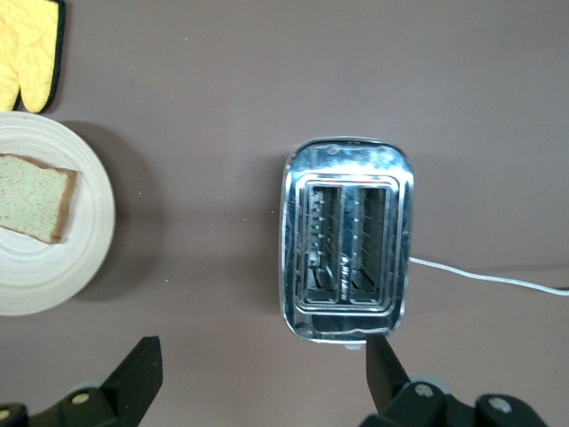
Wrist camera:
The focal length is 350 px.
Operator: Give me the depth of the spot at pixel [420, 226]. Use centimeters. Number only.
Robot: 58.6
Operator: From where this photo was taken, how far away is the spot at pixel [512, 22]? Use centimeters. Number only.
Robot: 55.2
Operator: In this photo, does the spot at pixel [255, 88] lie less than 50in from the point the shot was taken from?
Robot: Yep.
